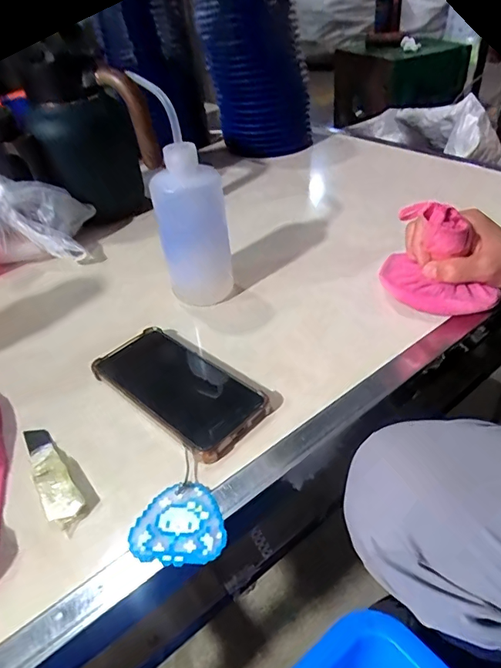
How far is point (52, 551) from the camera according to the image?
1.012ft

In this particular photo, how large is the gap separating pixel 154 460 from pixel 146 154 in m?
0.446

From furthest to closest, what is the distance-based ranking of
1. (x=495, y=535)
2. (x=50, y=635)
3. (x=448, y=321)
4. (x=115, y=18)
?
1. (x=115, y=18)
2. (x=448, y=321)
3. (x=495, y=535)
4. (x=50, y=635)

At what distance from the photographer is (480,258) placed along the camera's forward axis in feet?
1.465

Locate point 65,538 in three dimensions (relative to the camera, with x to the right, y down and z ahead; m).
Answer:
(-0.126, 0.139, 0.315)

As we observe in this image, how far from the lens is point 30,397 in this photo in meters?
0.421

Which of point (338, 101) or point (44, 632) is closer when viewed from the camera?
point (44, 632)

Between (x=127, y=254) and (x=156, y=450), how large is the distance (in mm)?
348

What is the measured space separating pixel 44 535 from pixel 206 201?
32.3 centimetres

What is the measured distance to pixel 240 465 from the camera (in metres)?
0.349

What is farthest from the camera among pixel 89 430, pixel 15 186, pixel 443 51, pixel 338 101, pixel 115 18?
pixel 338 101

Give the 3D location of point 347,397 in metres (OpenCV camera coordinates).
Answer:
(0.082, 0.054, 0.394)

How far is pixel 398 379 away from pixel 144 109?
50.6 cm

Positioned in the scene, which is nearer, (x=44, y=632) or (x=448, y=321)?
(x=44, y=632)

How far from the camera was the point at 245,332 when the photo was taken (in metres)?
0.472

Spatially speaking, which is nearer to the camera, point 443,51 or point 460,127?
point 460,127

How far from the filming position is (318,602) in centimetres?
69.9

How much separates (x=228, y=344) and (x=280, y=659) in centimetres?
49.2

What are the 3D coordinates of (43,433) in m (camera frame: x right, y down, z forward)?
(-0.173, 0.084, 0.388)

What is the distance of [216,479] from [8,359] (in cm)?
26.7

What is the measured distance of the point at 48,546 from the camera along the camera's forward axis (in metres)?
0.309

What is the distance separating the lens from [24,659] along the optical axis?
0.260 m

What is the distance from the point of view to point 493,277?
445 mm
